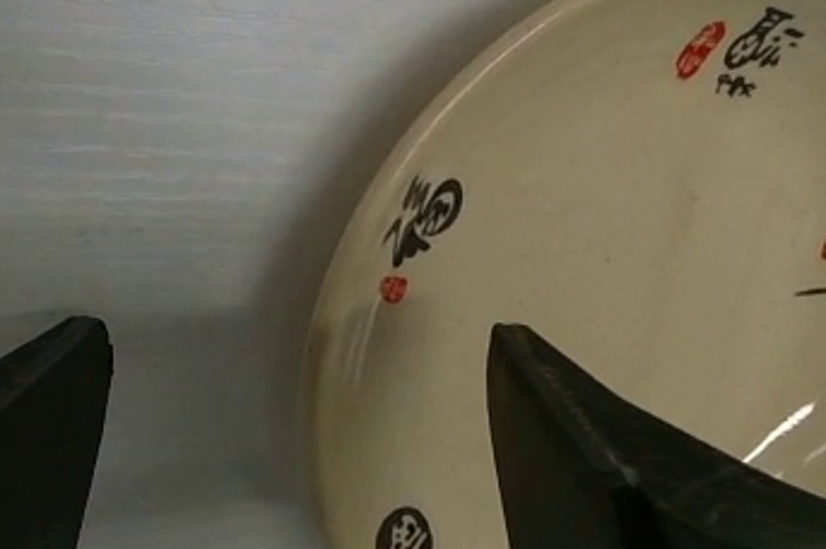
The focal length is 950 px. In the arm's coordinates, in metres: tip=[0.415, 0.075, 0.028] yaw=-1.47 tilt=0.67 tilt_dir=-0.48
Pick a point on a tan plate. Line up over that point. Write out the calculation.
Tan plate: at (689, 179)
Where the gripper would land: (256, 303)
Error right in the image ≈ 0.091 m
Error up in the image ≈ 0.012 m
Image right, in the arm's axes = (cos(yaw), sin(yaw)) = (cos(-1.47), sin(-1.47)) = (0.101, -0.995)
Image up, in the arm's axes = (-sin(yaw), cos(yaw)) = (0.995, 0.101)
Move = error right × image right + error up × image up = 0.091 × (0.101, -0.995) + 0.012 × (0.995, 0.101) = (0.021, -0.089) m
Goal = tip + move = (0.415, 0.075) + (0.021, -0.089) = (0.436, -0.014) m
Length of the move = √(0.021² + (-0.089)²) = 0.091 m
Lined up already (within 0.02 m)? 0.091 ≥ 0.02, so no
